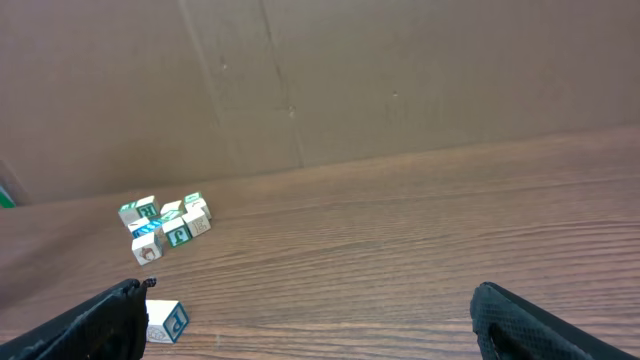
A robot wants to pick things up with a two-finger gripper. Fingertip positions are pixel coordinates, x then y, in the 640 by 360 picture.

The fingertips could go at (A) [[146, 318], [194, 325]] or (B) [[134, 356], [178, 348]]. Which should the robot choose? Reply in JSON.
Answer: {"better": "A", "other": "misses"}

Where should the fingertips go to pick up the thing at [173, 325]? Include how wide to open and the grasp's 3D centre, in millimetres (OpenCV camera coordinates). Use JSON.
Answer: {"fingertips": [[150, 326], [190, 326]], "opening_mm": 49, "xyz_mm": [-153, 154, 335]}

